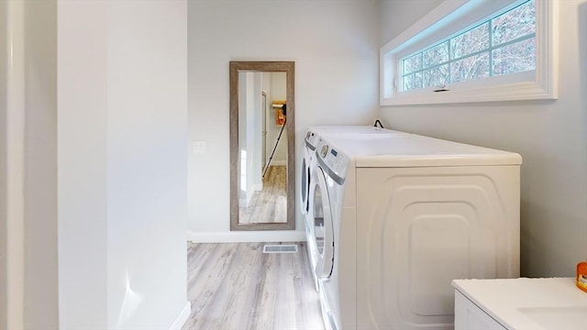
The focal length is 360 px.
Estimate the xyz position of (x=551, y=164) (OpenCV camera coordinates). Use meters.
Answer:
(0.95, 0.00, 1.34)

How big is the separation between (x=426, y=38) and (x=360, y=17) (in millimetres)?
1135

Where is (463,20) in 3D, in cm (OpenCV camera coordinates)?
(98, -83, 208)

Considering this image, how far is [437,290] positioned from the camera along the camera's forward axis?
133cm

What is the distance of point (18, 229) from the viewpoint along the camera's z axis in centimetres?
43

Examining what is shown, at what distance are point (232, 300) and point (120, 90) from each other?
1.63m

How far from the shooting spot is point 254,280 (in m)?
2.79

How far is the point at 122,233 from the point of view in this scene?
1.43 m

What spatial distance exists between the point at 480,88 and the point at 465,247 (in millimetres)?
875

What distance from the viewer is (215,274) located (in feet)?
9.56

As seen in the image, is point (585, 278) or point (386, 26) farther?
point (386, 26)

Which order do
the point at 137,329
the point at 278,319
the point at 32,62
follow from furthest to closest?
the point at 278,319 > the point at 137,329 > the point at 32,62

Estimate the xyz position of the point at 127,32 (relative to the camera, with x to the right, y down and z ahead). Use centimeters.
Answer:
(-66, -53, 144)

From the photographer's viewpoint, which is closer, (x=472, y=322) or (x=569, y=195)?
(x=472, y=322)

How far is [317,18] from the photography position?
141 inches

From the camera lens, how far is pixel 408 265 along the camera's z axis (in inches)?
51.9

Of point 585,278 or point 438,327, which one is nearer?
point 585,278

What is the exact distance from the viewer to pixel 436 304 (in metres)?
1.33

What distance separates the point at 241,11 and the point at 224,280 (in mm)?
2517

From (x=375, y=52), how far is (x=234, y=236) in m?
2.33

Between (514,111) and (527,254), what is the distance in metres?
0.60

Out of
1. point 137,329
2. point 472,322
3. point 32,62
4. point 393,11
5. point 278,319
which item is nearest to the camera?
point 32,62

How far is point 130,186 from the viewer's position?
149 centimetres
